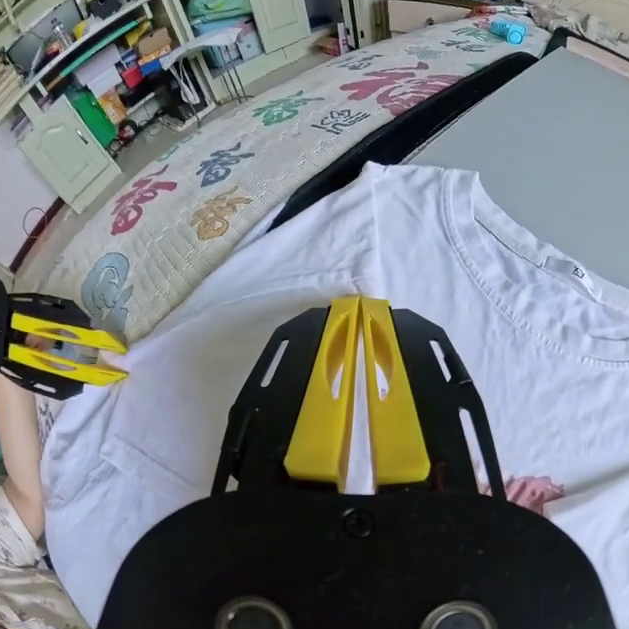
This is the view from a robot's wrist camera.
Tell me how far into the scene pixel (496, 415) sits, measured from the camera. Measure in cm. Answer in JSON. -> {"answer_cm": 19.6}
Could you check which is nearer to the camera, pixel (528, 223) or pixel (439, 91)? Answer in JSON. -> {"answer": "pixel (528, 223)"}
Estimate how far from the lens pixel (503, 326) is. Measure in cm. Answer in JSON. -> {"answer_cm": 22.4}
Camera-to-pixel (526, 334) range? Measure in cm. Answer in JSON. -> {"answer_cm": 21.5}
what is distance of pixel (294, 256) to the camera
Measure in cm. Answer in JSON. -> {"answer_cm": 31.6}
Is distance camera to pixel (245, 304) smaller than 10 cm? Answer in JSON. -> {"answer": false}
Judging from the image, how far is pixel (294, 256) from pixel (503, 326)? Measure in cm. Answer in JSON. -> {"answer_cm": 23.1}
